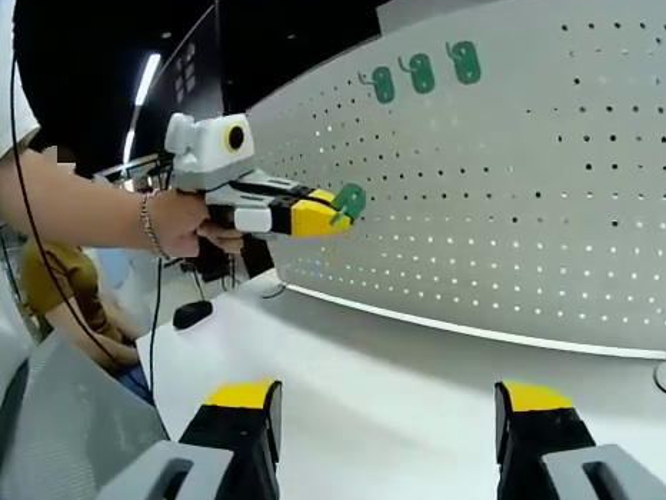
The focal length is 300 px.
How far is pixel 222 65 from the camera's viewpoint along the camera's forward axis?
636mm

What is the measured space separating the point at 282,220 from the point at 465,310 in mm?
244

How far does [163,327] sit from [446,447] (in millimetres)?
617

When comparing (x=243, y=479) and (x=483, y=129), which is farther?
(x=483, y=129)

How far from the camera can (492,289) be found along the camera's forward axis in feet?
0.993

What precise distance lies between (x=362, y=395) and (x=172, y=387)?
29.3 centimetres

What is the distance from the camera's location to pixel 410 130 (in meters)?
0.305

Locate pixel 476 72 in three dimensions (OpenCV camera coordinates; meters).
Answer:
(0.129, -0.170, 0.226)

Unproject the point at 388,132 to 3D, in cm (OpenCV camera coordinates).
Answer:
(6.1, -13.7, 32.7)

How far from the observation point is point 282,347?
0.434 metres

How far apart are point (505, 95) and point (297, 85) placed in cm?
30.2

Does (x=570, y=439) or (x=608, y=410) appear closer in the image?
(x=570, y=439)

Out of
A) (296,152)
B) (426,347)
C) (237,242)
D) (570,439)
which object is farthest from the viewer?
(296,152)

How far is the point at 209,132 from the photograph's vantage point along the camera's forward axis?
0.243 metres

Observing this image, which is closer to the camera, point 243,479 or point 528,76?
point 243,479

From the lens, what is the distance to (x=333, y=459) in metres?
0.229

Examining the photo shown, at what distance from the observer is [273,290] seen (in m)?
0.659

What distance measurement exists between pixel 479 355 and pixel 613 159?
0.256 m

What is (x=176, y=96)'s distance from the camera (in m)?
0.824

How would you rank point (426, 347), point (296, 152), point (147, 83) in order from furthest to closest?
point (147, 83) → point (296, 152) → point (426, 347)

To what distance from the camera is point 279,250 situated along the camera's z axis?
0.616 m

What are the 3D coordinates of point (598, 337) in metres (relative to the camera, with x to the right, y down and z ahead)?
(0.275, 0.099, 0.218)

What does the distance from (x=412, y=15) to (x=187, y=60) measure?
2528 mm
